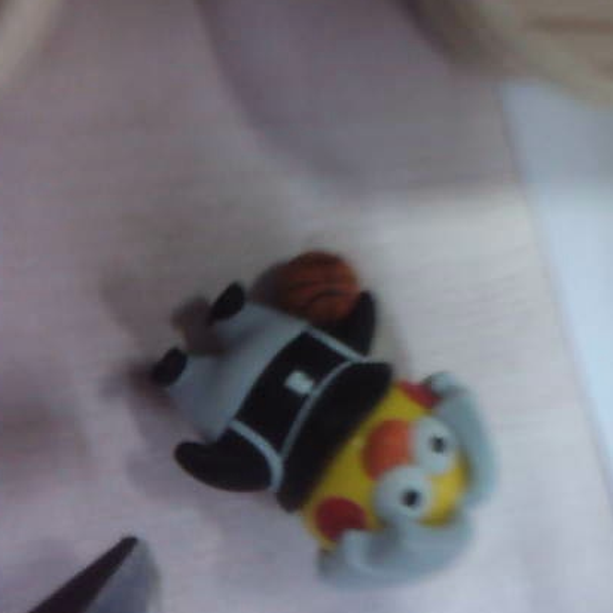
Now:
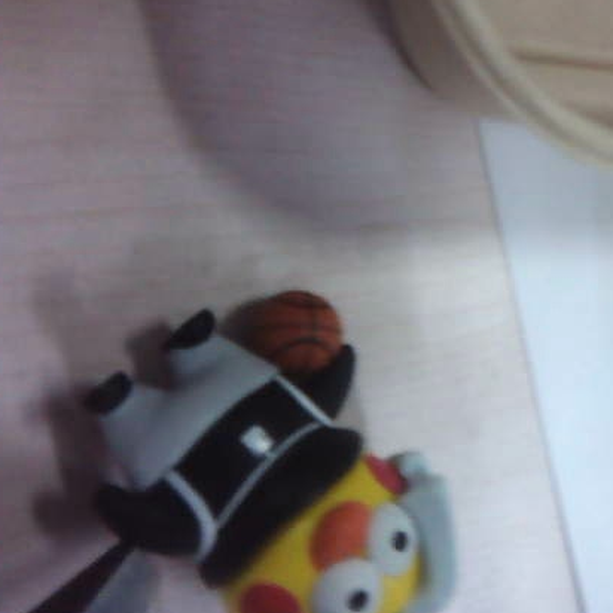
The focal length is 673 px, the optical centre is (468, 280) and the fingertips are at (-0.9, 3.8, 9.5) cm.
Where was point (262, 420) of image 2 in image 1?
[301, 365]
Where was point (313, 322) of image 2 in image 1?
[327, 277]
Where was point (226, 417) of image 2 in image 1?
[271, 368]
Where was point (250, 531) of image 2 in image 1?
[310, 459]
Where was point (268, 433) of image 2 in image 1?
[309, 375]
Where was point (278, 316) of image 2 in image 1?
[299, 276]
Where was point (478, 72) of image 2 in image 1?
[486, 34]
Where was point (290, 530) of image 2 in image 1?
[343, 452]
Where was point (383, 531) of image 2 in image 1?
[422, 439]
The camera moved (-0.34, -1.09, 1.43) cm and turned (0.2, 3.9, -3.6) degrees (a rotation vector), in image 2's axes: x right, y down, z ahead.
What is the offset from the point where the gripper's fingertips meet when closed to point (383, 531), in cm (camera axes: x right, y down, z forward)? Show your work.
Same point in image 1: (422, 439)
Lens distortion: small
Corrected for the turn = (422, 439) rotated by (-0.2, -3.9, 3.6) degrees = (366, 438)
Shift in y = 438 - 531 = -93 px
Pixels from centre = 438 - 280 = 158 px
Depth = (focal length * move down - pixels from centre * move ahead) / shift = (673 * (-1.09) - 158 * 1.43) / (-93) = (-733.57 - 225.94) / (-93) = -959.51 / (-93) = 10.3 cm
Right of the camera = (x - centre x) * depth / focal length = (383 - 468) * 10.3 / 673 = -1.3 cm
Down from the camera = (y - centre y) * depth / focal length = (531 - 280) * 10.3 / 673 = 3.8 cm
From the fingertips = (right, down, depth) - fingertips = (-1.3, 3.8, 10.3) - (-0.9, 3.8, 9.5) = (-0.4, 0.0, 0.8) cm
If I closed now, would that point be between the fingertips? maybe
